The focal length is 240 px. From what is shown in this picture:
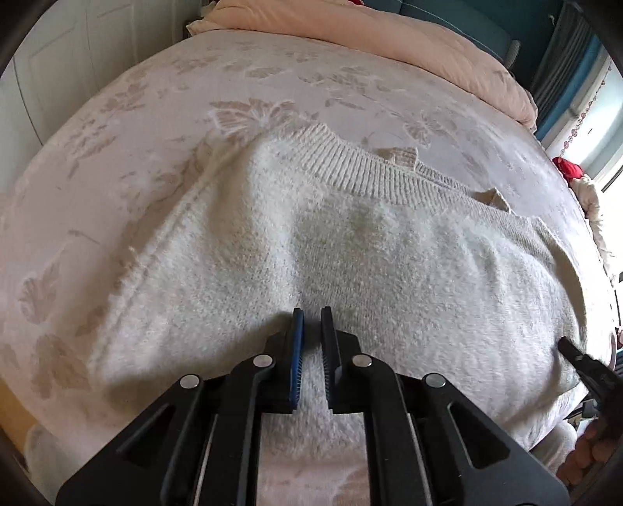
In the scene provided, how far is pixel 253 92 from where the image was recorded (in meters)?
0.276

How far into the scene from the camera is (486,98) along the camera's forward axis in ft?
2.361

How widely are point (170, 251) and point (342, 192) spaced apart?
0.123 metres

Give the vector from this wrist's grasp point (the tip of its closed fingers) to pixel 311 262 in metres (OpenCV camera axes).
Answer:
(0.001, -0.030, 0.008)

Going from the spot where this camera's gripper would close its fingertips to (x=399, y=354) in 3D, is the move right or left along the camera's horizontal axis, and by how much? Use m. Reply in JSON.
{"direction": "right", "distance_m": 0.049}

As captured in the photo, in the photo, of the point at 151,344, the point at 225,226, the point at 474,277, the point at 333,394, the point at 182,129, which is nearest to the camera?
the point at 333,394

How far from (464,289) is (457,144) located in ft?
1.039

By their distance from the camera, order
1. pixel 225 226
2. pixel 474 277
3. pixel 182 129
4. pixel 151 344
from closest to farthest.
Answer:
pixel 151 344 < pixel 225 226 < pixel 474 277 < pixel 182 129

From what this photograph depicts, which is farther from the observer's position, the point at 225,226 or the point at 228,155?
the point at 228,155

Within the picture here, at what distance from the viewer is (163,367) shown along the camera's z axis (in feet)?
0.302

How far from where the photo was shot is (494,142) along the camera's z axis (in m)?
0.425

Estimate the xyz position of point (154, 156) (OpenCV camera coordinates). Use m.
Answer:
(-0.154, -0.096, 0.186)

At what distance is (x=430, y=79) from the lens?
0.574m

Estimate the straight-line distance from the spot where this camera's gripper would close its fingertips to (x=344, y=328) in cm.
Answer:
2.1

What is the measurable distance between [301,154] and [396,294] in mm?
127

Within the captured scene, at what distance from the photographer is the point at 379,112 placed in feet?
1.033

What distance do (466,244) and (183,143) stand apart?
0.931 feet

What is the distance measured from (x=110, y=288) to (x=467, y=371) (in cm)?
24.7

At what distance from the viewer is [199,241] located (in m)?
0.126

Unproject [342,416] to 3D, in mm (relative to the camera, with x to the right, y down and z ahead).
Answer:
(15, 80, 97)

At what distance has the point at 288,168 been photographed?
6.63 inches

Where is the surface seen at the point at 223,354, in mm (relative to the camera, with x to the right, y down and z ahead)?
(-41, 48, 102)

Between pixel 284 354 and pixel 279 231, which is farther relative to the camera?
pixel 279 231

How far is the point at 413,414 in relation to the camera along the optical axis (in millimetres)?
61

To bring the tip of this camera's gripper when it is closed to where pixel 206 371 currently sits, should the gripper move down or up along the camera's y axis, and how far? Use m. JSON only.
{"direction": "down", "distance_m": 0.022}

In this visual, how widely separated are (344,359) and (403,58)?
37.96 inches

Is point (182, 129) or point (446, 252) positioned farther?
point (182, 129)
